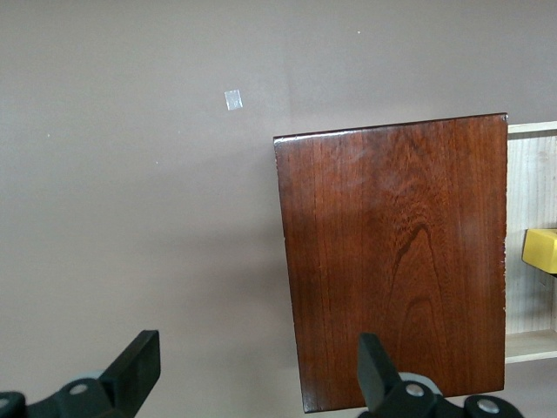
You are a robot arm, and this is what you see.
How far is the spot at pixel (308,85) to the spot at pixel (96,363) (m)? about 0.629 m
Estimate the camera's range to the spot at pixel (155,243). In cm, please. about 58.8 cm
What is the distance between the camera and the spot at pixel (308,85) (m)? about 0.549 m
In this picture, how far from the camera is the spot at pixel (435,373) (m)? about 0.415 m
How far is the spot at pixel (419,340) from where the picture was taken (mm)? about 406 mm
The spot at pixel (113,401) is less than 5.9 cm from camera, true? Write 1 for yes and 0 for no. 0
